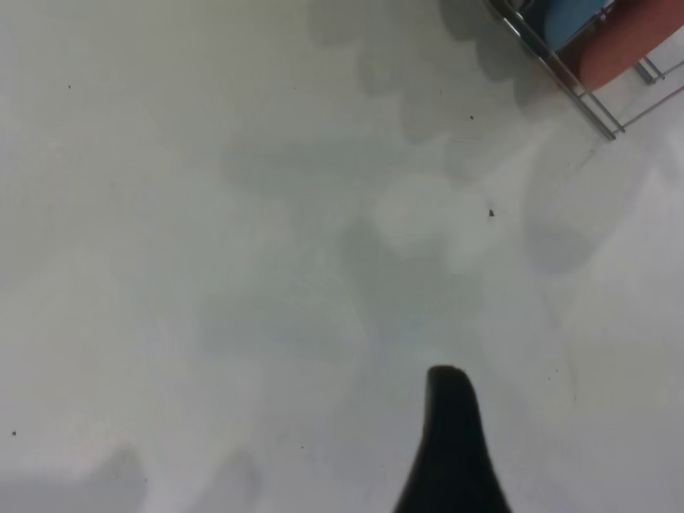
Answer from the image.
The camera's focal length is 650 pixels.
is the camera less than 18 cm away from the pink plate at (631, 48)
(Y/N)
N
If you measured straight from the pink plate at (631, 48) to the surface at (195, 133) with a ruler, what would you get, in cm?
Approx. 26 cm
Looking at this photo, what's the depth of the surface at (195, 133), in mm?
Approx. 324 mm
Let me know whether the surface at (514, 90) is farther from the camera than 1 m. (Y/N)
N
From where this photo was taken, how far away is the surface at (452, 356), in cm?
Approx. 35 cm
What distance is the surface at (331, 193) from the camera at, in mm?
Approx. 350 mm
